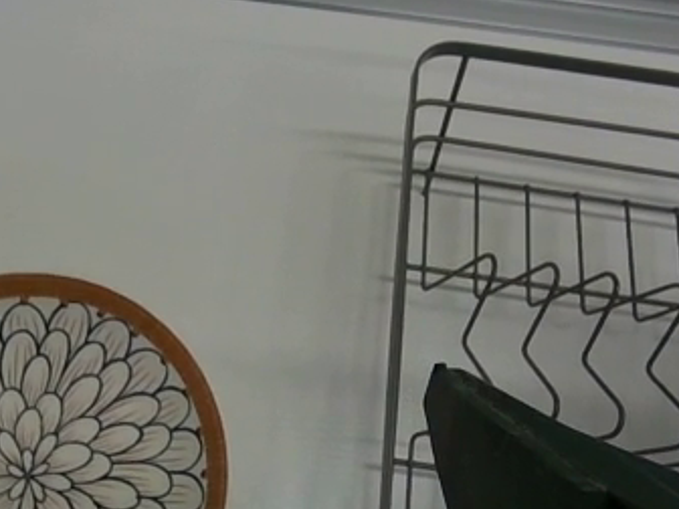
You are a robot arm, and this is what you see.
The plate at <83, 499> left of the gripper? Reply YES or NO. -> YES
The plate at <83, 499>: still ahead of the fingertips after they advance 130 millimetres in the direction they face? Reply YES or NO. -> NO
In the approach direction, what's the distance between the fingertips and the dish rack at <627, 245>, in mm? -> 245 millimetres
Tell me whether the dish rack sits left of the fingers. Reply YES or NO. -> NO
